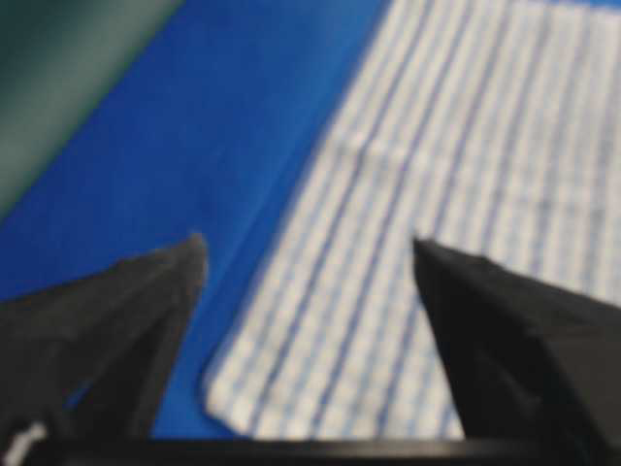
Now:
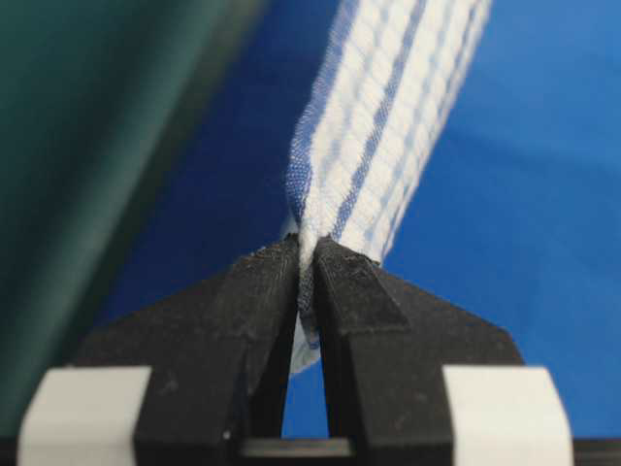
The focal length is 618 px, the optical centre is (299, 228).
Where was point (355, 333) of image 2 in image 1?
on the gripper
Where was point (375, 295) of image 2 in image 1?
on the gripper
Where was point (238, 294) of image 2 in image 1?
on the gripper
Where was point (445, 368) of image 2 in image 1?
on the gripper
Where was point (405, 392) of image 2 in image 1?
on the gripper
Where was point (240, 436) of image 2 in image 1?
on the gripper
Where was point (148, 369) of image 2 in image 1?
on the gripper
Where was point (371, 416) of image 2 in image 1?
on the gripper
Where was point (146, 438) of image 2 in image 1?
on the gripper
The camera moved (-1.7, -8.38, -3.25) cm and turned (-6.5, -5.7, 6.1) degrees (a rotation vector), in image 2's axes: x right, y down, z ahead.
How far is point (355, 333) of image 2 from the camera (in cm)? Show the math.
Same point in image 1: it moves with the camera, so can't triangulate
Estimated depth ~ 9.5 cm
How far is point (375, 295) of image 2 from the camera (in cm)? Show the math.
Same point in image 1: it moves with the camera, so can't triangulate
Estimated depth ~ 11.1 cm
